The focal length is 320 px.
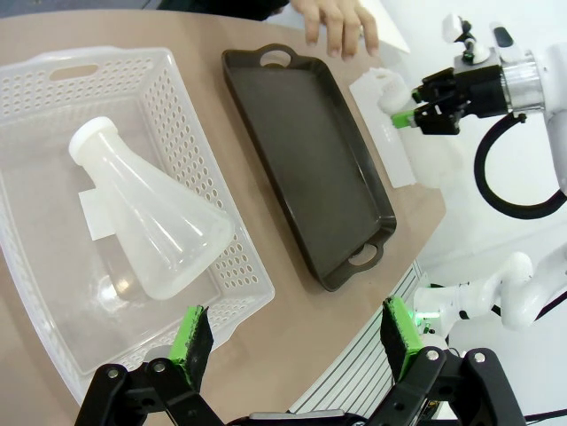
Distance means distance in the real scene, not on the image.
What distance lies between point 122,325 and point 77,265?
7.2cm

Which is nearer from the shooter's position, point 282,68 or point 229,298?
point 229,298

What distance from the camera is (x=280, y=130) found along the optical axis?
1.633 ft

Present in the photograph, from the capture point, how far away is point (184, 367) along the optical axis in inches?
3.66

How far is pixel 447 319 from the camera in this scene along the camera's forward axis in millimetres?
888

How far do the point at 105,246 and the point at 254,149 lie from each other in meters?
0.251

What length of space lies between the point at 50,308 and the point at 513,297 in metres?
0.980

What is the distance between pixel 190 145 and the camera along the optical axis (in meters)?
0.316

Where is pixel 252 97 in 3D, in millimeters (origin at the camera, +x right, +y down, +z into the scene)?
(-48, -188, 477)

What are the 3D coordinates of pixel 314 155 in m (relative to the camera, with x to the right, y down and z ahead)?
(0.053, -0.106, 0.540)

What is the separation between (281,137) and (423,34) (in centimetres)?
144.3

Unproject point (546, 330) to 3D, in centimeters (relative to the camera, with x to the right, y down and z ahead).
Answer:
(150.8, 64.7, 130.8)

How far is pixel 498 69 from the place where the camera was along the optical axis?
30.3cm

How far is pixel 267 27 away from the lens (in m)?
0.562

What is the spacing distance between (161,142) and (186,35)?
0.207 metres

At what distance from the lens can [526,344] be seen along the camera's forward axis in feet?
4.592

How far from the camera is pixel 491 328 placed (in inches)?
60.61

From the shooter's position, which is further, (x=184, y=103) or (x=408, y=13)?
(x=408, y=13)

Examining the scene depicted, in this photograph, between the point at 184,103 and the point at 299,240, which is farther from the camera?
the point at 299,240

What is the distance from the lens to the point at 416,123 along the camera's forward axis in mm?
402

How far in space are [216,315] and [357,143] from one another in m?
0.455

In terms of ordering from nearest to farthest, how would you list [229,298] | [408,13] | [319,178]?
[229,298]
[319,178]
[408,13]

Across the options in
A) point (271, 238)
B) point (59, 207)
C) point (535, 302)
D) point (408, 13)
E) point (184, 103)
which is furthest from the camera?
point (408, 13)
